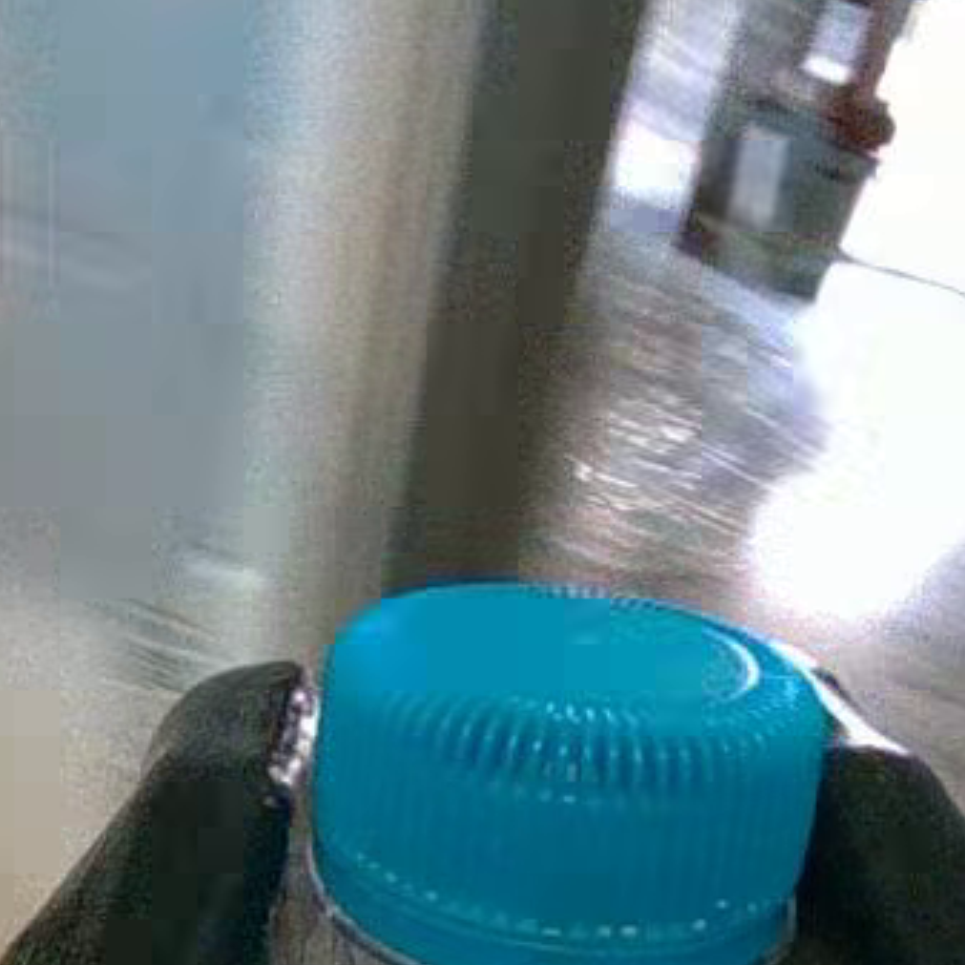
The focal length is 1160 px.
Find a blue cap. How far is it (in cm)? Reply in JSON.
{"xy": [562, 786], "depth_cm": 6.2}
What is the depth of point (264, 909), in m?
0.06
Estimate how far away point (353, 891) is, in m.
0.07
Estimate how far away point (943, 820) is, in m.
0.07
